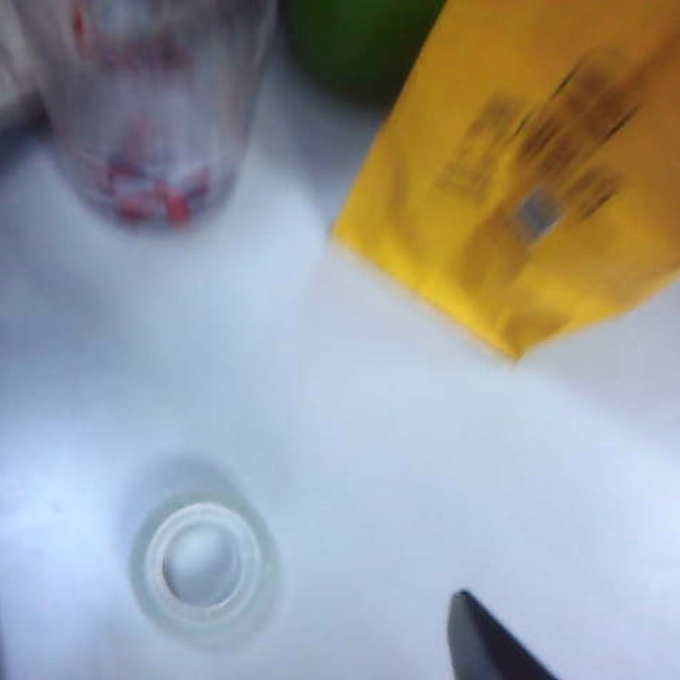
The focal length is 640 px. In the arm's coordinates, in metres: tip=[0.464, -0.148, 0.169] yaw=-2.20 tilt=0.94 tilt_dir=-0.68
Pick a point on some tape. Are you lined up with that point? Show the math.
Tape: pixel (206, 568)
Going straight down, the gripper lands at: (203, 621)
Error right in the picture ~ 0.000 m
Error up in the picture ~ 0.016 m
Picture right, in the arm's axes = (cos(yaw), sin(yaw)) = (cos(-2.20), sin(-2.20)) = (-0.589, -0.808)
Picture up, in the arm's axes = (-sin(yaw), cos(yaw)) = (0.808, -0.589)
Move = error right * picture right + error up * picture up = 0.000 * (-0.589, -0.808) + 0.016 * (0.808, -0.589) = (0.013, -0.009) m
Goal = tip + move = (0.464, -0.148) + (0.013, -0.009) = (0.477, -0.157) m
Distance to move = sqrt(0.013**2 + (-0.009)**2) = 0.016 m
Lined up (within 0.02 m)? 0.016 < 0.02, so yes
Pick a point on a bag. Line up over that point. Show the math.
Bag: pixel (536, 186)
Going straight down, the gripper lands at: (203, 621)
Error right in the picture ~ 0.090 m
Error up in the picture ~ 0.119 m
Picture right, in the arm's axes = (cos(yaw), sin(yaw)) = (cos(-2.20), sin(-2.20)) = (-0.589, -0.808)
Picture up, in the arm's axes = (-sin(yaw), cos(yaw)) = (0.808, -0.589)
Move = error right * picture right + error up * picture up = 0.090 * (-0.589, -0.808) + 0.119 * (0.808, -0.589) = (0.043, -0.143) m
Goal = tip + move = (0.464, -0.148) + (0.043, -0.143) = (0.507, -0.291) m
Distance to move = sqrt(0.043**2 + (-0.143)**2) = 0.149 m
Already lined up (within 0.02 m)? 0.149 >= 0.02, so no
